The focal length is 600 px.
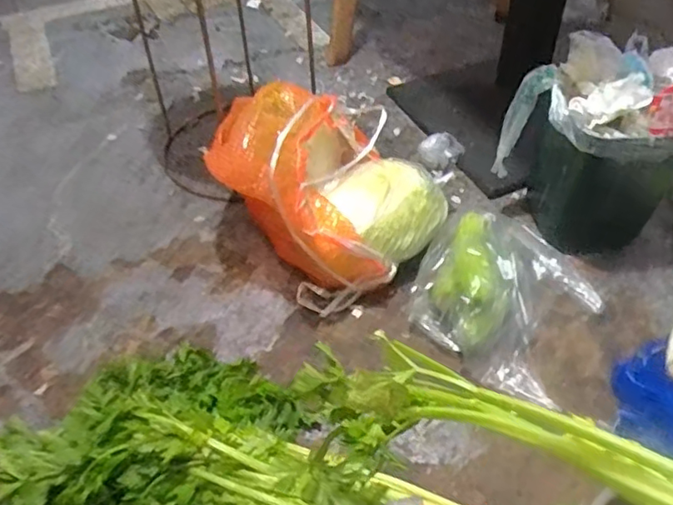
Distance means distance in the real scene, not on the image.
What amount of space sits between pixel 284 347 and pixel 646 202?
2.220 ft

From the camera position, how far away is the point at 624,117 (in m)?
0.934

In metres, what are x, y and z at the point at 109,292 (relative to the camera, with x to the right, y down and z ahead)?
(-0.392, 0.069, 1.062)

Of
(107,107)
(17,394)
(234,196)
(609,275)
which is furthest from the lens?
(107,107)

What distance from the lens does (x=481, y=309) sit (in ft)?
2.956

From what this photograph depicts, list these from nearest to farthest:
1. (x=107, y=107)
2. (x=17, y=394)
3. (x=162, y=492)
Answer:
(x=162, y=492), (x=17, y=394), (x=107, y=107)

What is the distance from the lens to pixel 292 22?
1826mm

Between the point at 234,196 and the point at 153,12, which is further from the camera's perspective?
the point at 153,12

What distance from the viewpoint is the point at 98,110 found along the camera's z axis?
1.510m

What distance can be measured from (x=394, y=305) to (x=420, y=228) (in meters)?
0.137

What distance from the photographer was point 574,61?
0.957 metres

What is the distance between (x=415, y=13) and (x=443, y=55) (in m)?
0.354

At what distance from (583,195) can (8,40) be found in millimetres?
1559

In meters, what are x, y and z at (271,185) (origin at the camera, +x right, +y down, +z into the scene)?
(-0.097, -0.102, 0.909)

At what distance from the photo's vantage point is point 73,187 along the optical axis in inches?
50.32

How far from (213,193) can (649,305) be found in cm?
85.0

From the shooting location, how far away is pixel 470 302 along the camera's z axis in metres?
0.891

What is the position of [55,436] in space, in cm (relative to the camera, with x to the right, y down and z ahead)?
(-35.5, 23.3, 78.2)

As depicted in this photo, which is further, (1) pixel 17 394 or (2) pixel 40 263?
(2) pixel 40 263

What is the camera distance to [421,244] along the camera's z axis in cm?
102.7

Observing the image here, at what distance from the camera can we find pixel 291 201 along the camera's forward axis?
875 millimetres

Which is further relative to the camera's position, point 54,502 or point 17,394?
point 17,394

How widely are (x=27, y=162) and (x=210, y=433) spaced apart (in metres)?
0.889
